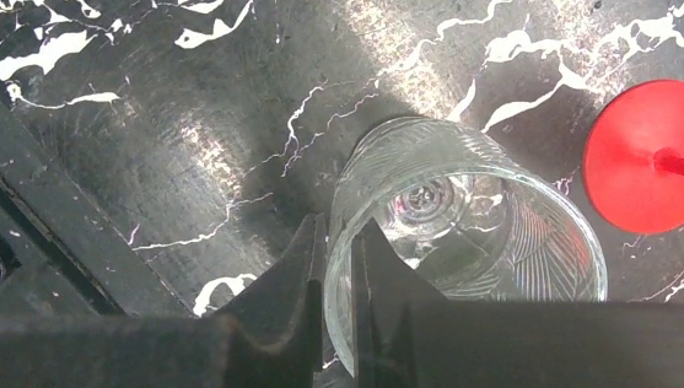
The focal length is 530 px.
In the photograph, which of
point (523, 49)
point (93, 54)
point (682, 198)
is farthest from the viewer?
point (682, 198)

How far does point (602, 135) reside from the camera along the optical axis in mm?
243

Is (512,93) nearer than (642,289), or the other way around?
(512,93)

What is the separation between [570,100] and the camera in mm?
239

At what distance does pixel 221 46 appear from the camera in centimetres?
21.4

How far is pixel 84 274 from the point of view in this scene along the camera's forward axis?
23.7 centimetres

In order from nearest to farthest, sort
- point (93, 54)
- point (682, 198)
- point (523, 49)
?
point (93, 54)
point (523, 49)
point (682, 198)

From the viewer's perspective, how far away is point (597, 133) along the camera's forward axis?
243 millimetres

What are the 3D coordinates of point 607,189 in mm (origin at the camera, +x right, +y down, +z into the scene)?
(126, -2, 251)

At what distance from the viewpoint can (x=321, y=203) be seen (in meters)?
0.238

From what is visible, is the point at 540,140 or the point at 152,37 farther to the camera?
the point at 540,140

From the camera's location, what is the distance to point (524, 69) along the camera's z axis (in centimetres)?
23.2

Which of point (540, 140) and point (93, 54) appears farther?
point (540, 140)

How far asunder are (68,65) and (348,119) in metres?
0.115

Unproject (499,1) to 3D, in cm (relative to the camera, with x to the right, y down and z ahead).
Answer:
(6.8, -8.3, 22.2)

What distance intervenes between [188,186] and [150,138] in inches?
1.00

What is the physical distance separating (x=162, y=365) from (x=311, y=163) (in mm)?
193

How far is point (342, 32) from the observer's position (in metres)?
0.218

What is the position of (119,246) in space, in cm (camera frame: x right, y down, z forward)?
(-9.6, 2.2, 23.3)

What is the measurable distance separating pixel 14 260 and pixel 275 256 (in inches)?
4.37

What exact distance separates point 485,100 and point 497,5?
4.1 cm

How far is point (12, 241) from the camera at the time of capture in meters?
0.228
